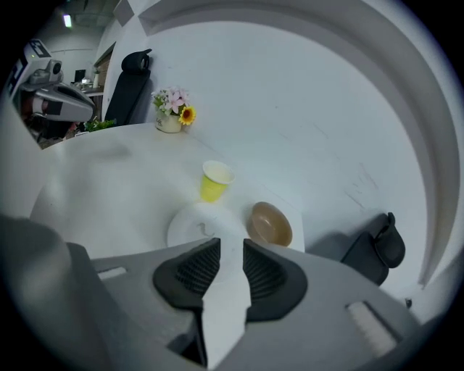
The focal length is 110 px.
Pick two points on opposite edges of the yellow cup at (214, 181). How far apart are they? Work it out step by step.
Physical span ≈ 5.6 cm
Edges: (202, 180), (230, 183)
Span in the image = √((230 - 202)² + (183 - 180)²) = 28 px
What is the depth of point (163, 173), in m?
0.25
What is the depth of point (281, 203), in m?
0.41
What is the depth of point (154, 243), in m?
0.14
